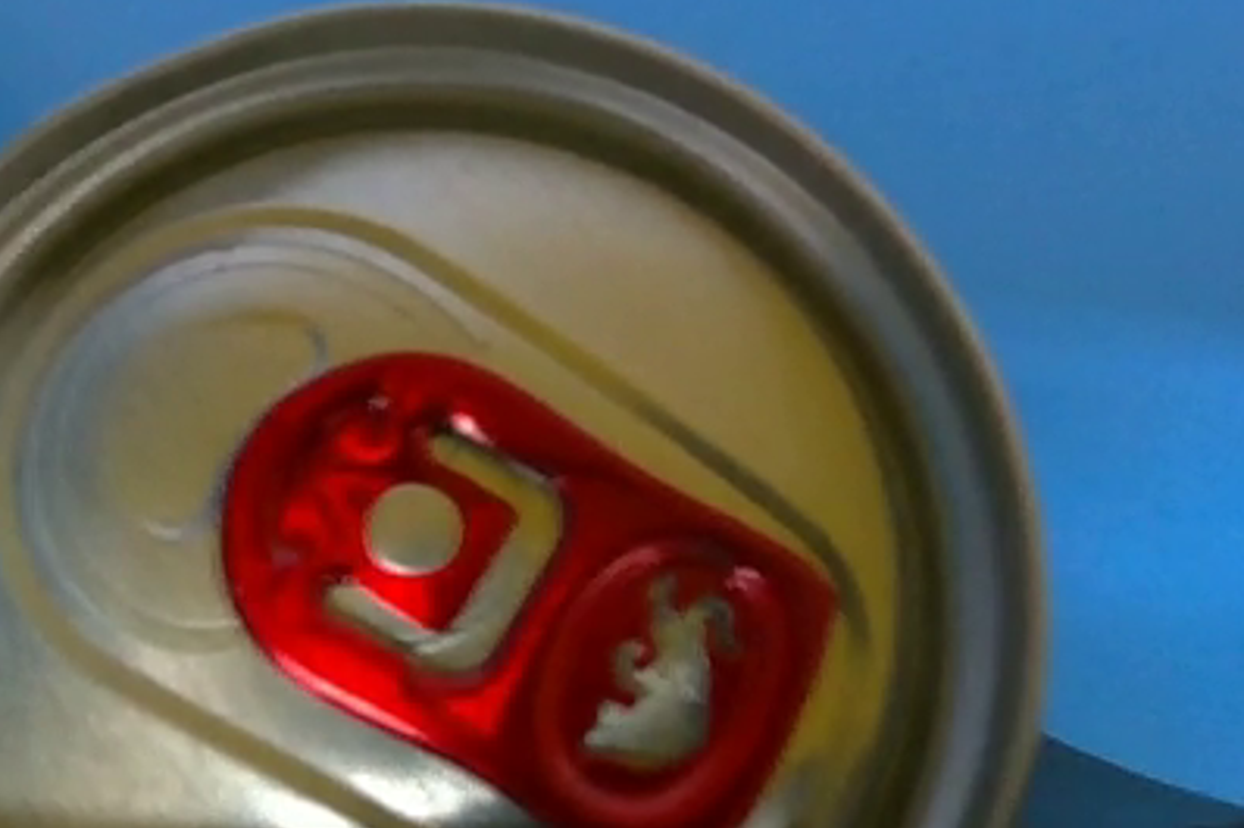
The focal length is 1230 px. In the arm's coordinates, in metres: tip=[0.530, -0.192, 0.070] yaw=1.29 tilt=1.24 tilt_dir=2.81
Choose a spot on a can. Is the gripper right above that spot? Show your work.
Can: at (282, 548)
Where the gripper would land: (468, 531)
Gap right in the picture ≈ -0.017 m
Gap up in the picture ≈ -0.020 m
Picture right, in the arm's axes = (cos(yaw), sin(yaw)) = (cos(1.29), sin(1.29)) = (0.277, 0.961)
Picture up, in the arm's axes = (-sin(yaw), cos(yaw)) = (-0.961, 0.277)
Move = gap right × picture right + gap up × picture up = -0.017 × (0.277, 0.961) + (-0.020) × (-0.961, 0.277) = (0.015, -0.022) m
Goal = tip + move = (0.530, -0.192) + (0.015, -0.022) = (0.545, -0.214) m
Length of the move = √(0.015² + (-0.022)²) = 0.027 m
Lined up (within 0.02 m)? 0.027 ≥ 0.02, so no
